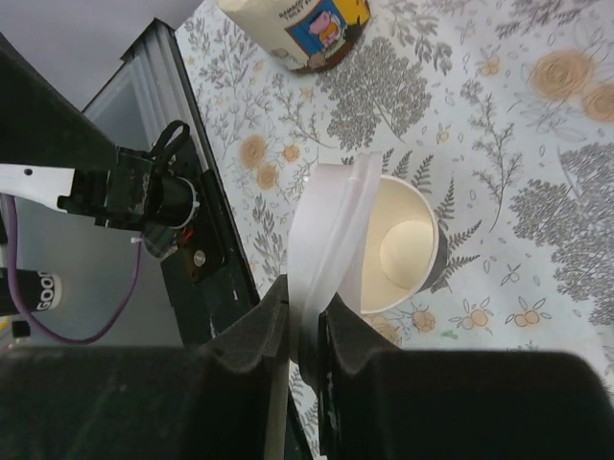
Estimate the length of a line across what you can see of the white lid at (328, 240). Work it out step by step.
Physical size ≈ 5.9 cm
Opposite edges: (313, 349), (340, 165)
Size in the image = sqrt((340 - 313)^2 + (349 - 165)^2) = 186 px
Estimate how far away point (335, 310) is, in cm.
10.4
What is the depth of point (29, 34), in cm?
52.4
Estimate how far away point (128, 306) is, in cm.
53.7
